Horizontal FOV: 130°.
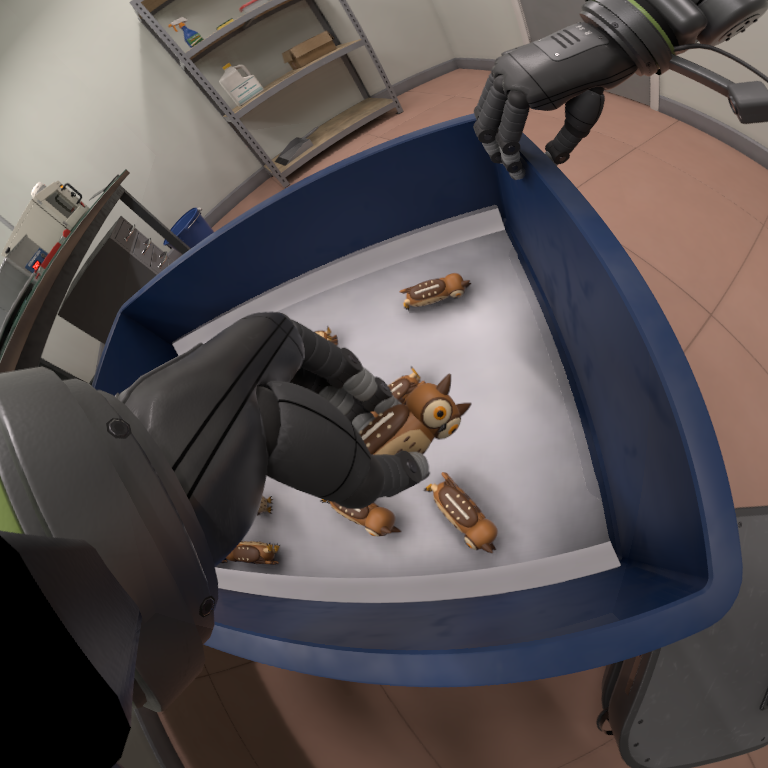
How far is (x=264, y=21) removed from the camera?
1073mm

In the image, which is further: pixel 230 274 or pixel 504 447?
pixel 230 274

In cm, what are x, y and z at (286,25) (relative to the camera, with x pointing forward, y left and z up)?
(115.1, 59.2, 217.7)

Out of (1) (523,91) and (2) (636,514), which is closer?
(1) (523,91)

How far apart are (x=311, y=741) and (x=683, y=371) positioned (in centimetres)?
108.8

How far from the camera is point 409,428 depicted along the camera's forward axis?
5.63 inches

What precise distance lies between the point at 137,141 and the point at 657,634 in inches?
98.71

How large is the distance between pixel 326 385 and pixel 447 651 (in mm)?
127

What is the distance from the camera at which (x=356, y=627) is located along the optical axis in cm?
14.7

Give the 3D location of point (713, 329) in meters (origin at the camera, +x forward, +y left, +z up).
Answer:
(0.557, -0.834, 0.138)

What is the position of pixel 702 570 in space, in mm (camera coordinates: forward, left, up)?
(75, -124, -73)

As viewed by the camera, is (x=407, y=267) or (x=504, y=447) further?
(x=407, y=267)

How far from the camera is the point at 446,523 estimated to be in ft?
0.80

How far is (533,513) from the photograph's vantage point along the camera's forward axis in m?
0.22

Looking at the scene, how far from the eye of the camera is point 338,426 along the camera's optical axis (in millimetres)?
85

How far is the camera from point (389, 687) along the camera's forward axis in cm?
54.8

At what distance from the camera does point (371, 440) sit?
0.14m

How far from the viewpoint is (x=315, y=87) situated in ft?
5.17

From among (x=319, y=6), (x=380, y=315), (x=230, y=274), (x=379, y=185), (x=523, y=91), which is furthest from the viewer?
(x=319, y=6)

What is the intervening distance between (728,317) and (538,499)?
0.89 m

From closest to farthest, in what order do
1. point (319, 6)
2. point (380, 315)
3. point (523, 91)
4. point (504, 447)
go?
point (523, 91), point (504, 447), point (380, 315), point (319, 6)

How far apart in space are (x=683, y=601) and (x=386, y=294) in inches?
14.22

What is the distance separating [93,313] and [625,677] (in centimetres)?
181.7
